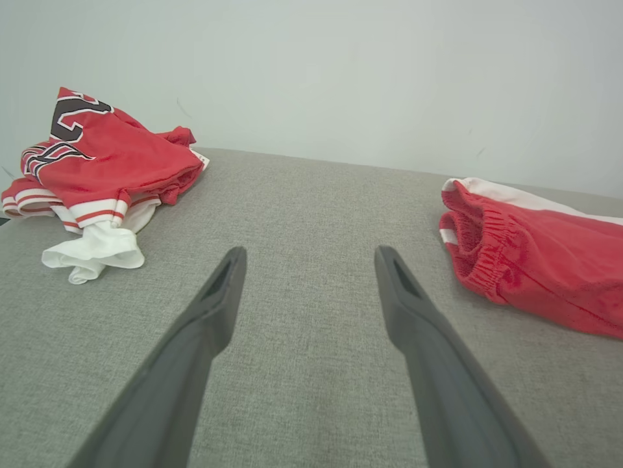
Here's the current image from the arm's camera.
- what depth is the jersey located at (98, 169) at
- It's 285 mm away.
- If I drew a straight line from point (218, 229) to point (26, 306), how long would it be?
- Looks like 150 mm.
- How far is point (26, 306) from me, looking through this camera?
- Point (26, 306) sits about 211 mm away.
